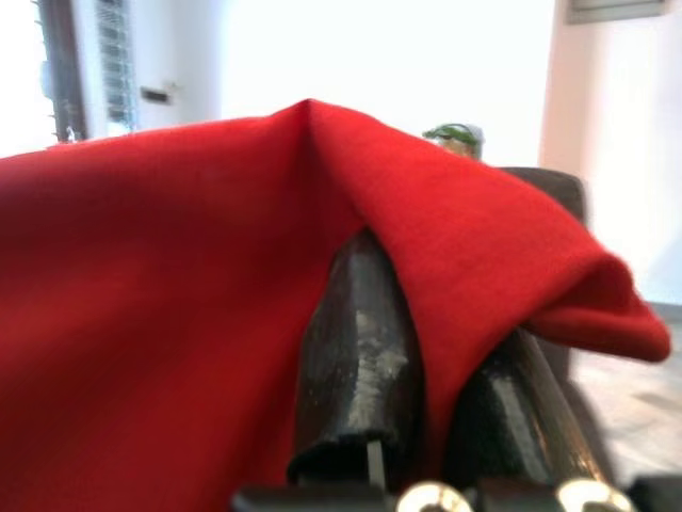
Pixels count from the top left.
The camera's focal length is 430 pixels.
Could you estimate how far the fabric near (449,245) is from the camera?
5.7 cm

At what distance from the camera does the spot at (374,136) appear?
7.2 cm

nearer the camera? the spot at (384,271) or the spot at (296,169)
The spot at (384,271)

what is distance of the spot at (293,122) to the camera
8.1 cm

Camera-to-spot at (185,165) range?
8.0 cm

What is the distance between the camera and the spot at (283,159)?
8.4 cm

